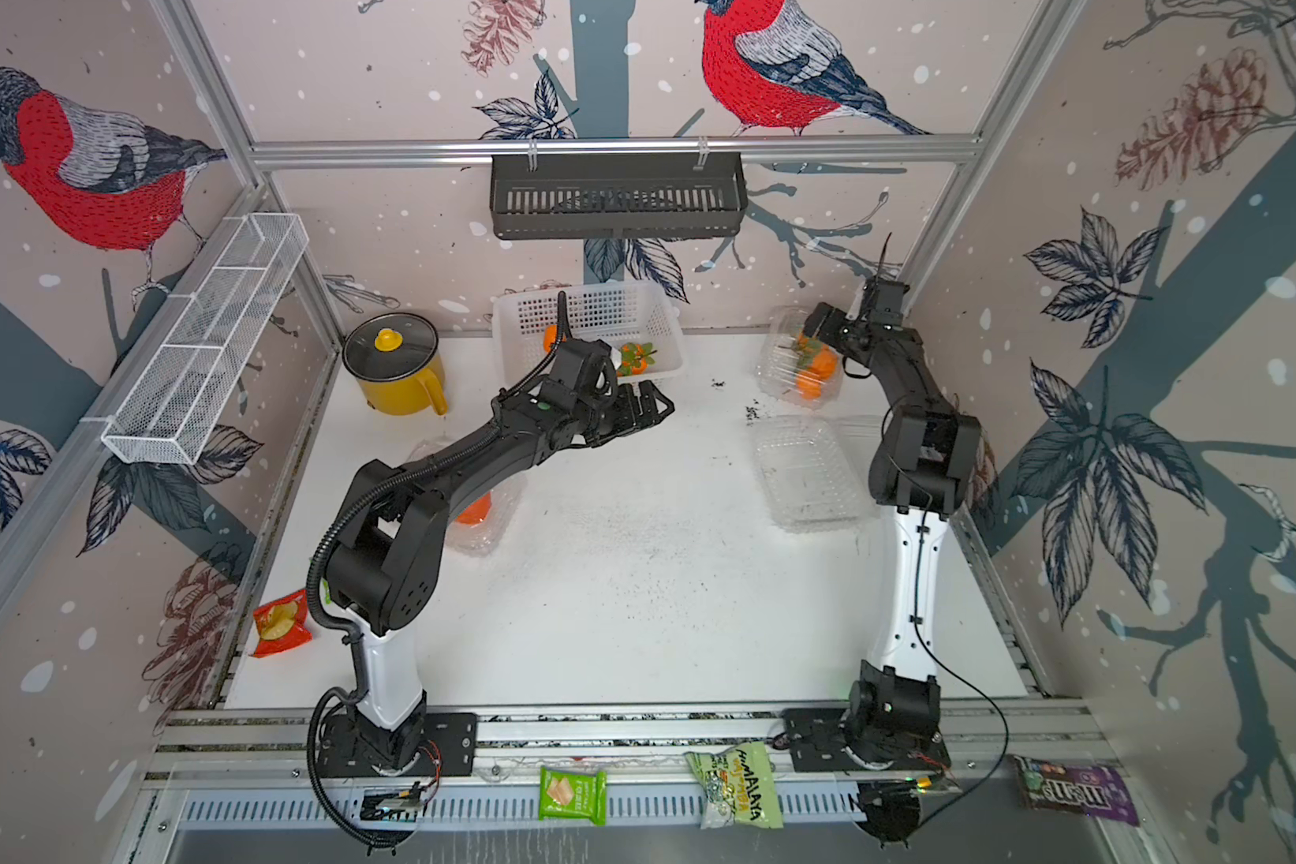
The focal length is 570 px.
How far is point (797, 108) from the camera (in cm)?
92.3
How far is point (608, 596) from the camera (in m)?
0.879
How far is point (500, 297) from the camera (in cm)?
117.7
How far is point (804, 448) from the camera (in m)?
1.046
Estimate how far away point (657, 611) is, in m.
0.858
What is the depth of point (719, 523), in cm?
95.0
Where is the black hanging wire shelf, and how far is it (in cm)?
(533, 196), 95.7 cm
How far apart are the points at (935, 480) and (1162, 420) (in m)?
0.241
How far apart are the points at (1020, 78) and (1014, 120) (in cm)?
6.5
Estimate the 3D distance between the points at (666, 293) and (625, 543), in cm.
53.4
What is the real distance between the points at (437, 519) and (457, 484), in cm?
5.9
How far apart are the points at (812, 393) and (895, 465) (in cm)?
38.6
